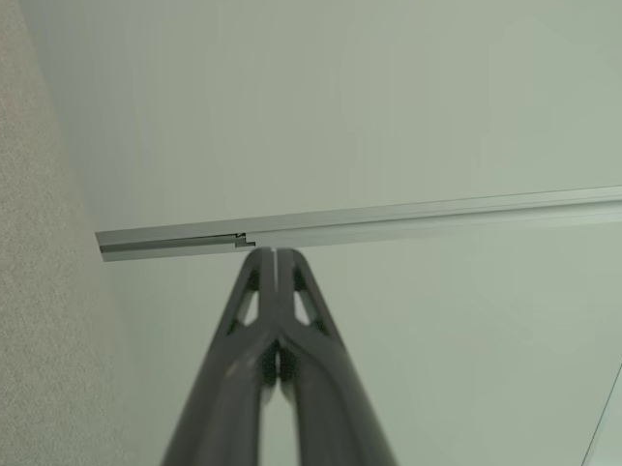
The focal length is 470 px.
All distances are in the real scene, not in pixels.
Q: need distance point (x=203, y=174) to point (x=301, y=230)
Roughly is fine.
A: Approx. 19 centimeters
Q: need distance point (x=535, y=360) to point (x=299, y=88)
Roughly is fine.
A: Approx. 77 centimeters
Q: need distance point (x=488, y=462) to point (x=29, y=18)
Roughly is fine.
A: Approx. 133 centimeters
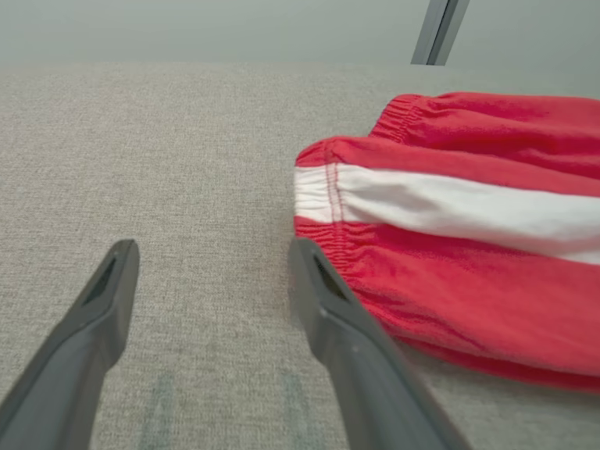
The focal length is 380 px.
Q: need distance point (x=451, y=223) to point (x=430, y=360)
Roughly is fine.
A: Approx. 6 centimeters
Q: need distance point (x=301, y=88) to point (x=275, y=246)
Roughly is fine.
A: Approx. 19 centimeters
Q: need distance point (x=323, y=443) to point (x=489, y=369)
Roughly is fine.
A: Approx. 7 centimeters
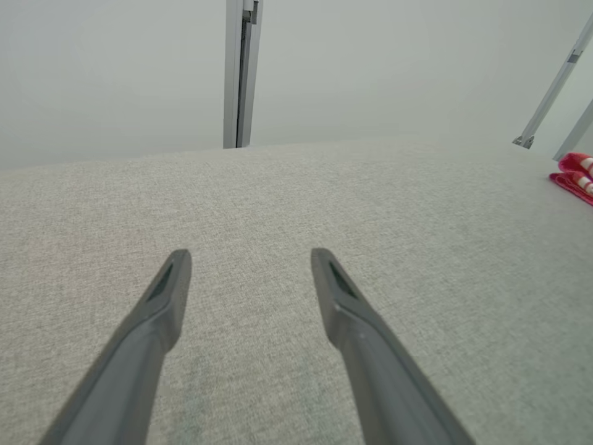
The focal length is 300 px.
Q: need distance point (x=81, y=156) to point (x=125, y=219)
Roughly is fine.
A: Approx. 41 centimeters
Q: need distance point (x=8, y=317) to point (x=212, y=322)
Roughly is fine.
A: Approx. 10 centimeters
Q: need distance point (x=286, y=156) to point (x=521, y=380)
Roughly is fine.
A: Approx. 27 centimeters
